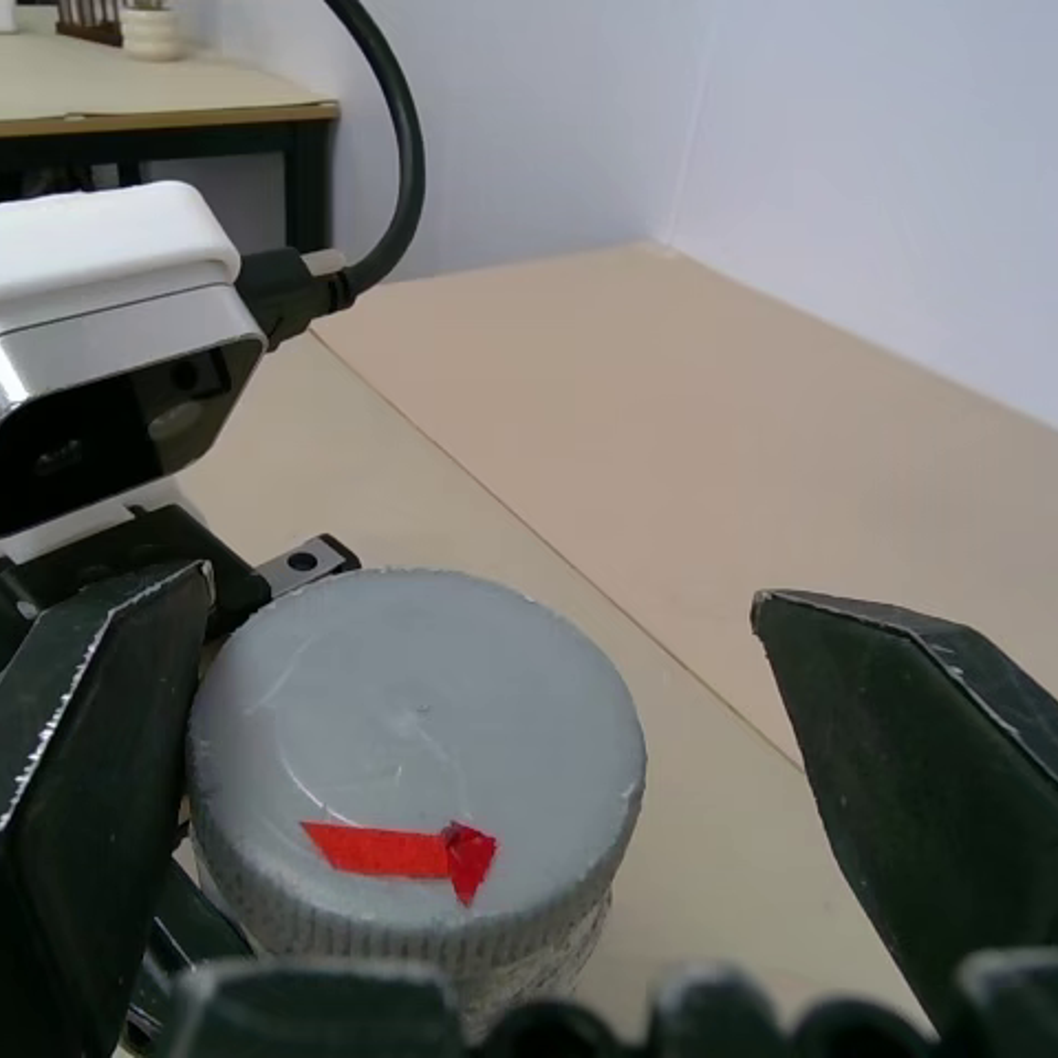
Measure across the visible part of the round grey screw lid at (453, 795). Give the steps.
True size: about 4.5 cm
Endpoints: (196, 697), (622, 860)
Size in the image = sqrt((622 - 196)^2 + (860 - 697)^2) = 456 px
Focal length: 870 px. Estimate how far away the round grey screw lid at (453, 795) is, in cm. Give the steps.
Distance = focal length * true size / size in the image = 870 * 4.5 / 456 = 8.6 cm
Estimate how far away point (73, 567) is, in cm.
14.7
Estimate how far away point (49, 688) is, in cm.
6.6
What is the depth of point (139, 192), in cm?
12.2
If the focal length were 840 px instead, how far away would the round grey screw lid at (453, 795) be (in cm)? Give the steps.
Distance = focal length * true size / size in the image = 840 * 4.5 / 456 = 8.3 cm
